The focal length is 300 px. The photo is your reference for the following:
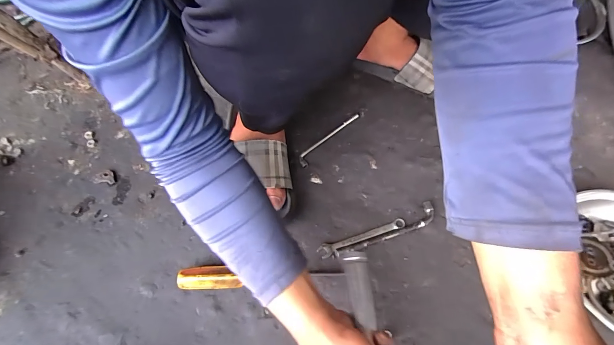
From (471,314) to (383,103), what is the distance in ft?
1.285

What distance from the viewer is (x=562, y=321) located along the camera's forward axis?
0.597 ft

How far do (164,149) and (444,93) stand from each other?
25.3cm

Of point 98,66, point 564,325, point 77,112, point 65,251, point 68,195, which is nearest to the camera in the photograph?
point 564,325

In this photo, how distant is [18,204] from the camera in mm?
495

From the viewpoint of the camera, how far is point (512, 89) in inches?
8.39

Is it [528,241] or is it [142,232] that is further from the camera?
[142,232]

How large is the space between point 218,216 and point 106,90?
0.485ft

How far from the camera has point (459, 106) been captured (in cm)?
23.6

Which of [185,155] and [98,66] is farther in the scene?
[185,155]

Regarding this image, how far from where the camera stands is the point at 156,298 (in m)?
0.415

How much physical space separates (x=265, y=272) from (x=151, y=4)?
9.42 inches

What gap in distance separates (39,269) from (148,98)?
37.2 cm

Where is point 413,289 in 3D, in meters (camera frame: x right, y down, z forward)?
(0.149, 0.164, 0.427)

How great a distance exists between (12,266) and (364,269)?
498 mm

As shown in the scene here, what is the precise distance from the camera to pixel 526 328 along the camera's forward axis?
19.2cm

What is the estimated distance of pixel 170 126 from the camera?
27.7 centimetres

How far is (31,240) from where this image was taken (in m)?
0.456

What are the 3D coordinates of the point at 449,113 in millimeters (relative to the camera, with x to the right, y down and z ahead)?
(113, -47, 243)

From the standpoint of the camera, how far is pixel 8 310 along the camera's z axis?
406mm

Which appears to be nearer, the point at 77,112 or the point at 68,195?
the point at 68,195

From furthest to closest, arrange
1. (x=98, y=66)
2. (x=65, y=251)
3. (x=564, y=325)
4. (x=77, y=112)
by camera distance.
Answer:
(x=77, y=112), (x=65, y=251), (x=98, y=66), (x=564, y=325)

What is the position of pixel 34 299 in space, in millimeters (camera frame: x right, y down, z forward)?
(-371, 173, 414)
